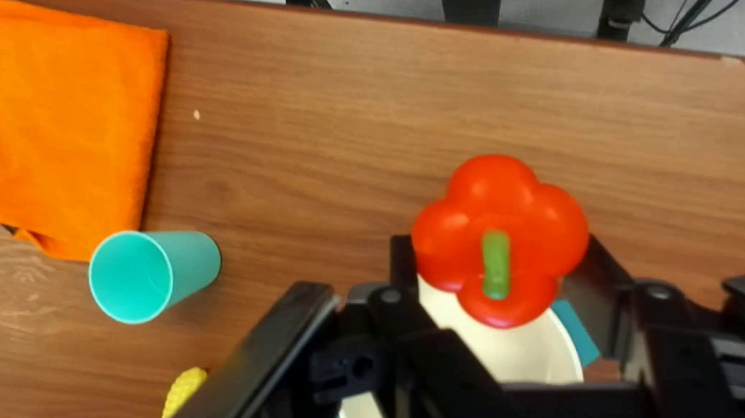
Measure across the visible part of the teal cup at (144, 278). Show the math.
Actual size ≈ 7.4 cm
Endpoints: (88, 278), (216, 278)
Size in pixels = 216 - 88 = 128 px
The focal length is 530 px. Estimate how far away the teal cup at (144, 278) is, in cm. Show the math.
Distance from the camera = focal length * actual size / size in pixels = 530 * 7.4 / 128 = 30.6 cm
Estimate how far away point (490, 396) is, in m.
0.085
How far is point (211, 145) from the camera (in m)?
0.356
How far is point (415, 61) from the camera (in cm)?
33.2
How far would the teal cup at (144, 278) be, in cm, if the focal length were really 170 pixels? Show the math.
Distance from the camera = focal length * actual size / size in pixels = 170 * 7.4 / 128 = 9.8 cm
